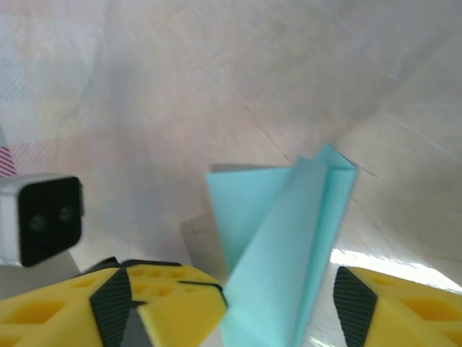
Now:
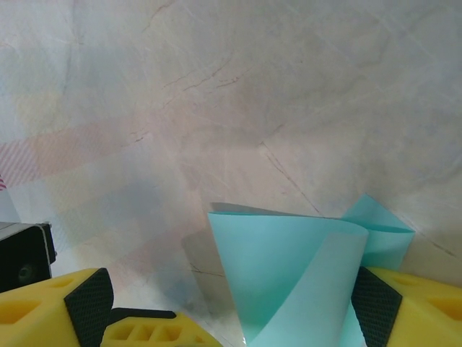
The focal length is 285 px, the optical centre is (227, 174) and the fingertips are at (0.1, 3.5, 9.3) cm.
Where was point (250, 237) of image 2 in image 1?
[237, 189]
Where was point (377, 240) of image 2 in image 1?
[332, 177]
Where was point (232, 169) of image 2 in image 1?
[224, 132]
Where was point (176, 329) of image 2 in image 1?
[180, 273]
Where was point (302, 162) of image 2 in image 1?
[275, 118]
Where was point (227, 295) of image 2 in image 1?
[217, 250]
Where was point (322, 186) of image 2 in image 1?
[289, 137]
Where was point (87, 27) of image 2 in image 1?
[116, 27]
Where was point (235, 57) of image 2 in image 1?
[229, 43]
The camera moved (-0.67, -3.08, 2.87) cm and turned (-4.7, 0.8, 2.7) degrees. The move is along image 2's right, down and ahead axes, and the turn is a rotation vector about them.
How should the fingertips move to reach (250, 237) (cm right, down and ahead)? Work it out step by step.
In image 1: (237, 189)
Lens distortion: small
Without the rotation = (237, 189) rotated by (4.7, -0.8, -2.7) degrees = (233, 165)
Parallax in y = 165 - 237 = -72 px
Pixels from centre = 165 - 174 = -9 px
Depth = (focal length · move down - pixels from centre · move ahead) / parallax = (285 · (-3.08) - (-9) · 2.87) / (-72) = (-877.8 - (-25.83)) / (-72) = -851.97 / (-72) = 11.8 cm
Right of the camera = (x - centre x) · depth / focal length = (250 - 227) · 11.8 / 285 = 1.0 cm
Down from the camera = (y - centre y) · depth / focal length = (237 - 174) · 11.8 / 285 = 2.6 cm
Offset = (right, down, depth) - fingertips = (1.0, 2.6, 11.8) - (0.1, 3.5, 9.3) = (0.9, -0.9, 2.5) cm
Between the fingers? no
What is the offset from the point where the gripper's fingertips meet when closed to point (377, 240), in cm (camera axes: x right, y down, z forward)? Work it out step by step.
In image 1: (332, 177)
Lens distortion: small
Without the rotation = (332, 177) rotated by (4.7, -0.8, -2.7) degrees = (327, 149)
Parallax in y = 149 - 240 = -91 px
Pixels from centre = 149 - 174 = -25 px
Depth = (focal length · move down - pixels from centre · move ahead) / parallax = (285 · (-3.08) - (-25) · 2.87) / (-91) = (-877.8 - (-71.75)) / (-91) = -806.05 / (-91) = 8.9 cm
Right of the camera = (x - centre x) · depth / focal length = (377 - 227) · 8.9 / 285 = 4.7 cm
Down from the camera = (y - centre y) · depth / focal length = (240 - 174) · 8.9 / 285 = 2.1 cm
Offset = (right, down, depth) - fingertips = (4.7, 2.1, 8.9) - (0.1, 3.5, 9.3) = (4.6, -1.4, -0.4) cm
Between the fingers? maybe
